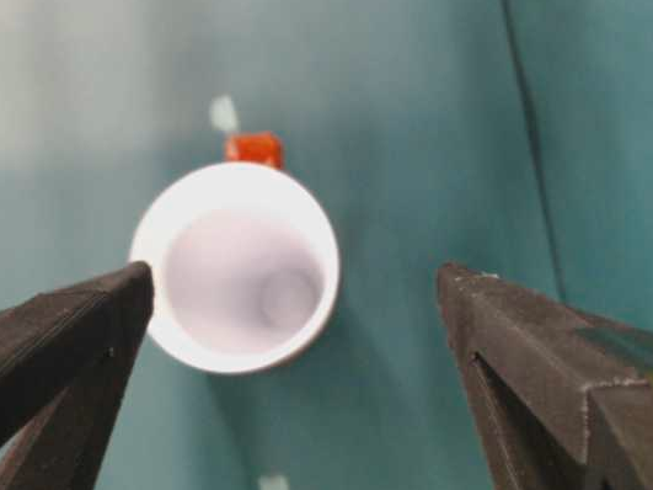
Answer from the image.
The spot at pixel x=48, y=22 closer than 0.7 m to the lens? Yes
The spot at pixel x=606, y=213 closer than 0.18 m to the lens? No
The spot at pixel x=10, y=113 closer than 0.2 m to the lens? No
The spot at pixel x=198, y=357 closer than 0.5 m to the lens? Yes
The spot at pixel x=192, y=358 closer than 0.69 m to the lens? Yes
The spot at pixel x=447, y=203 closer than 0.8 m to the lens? Yes
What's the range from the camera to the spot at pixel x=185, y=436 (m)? 0.358 m
